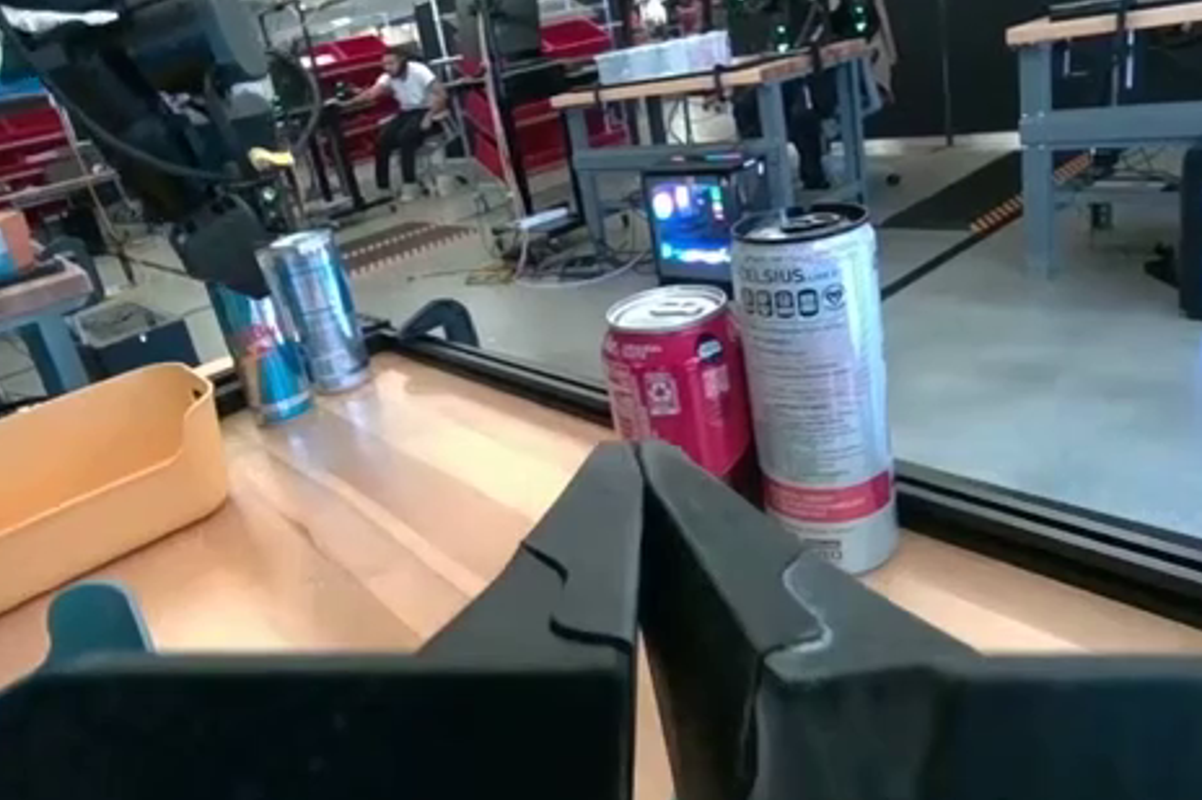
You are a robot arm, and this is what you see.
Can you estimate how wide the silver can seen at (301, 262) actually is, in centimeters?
I'd put it at 5.2 centimeters.
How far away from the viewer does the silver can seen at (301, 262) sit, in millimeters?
It's roughly 699 millimeters from the lens.
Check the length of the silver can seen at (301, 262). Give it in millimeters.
Around 139 millimeters, longest side.
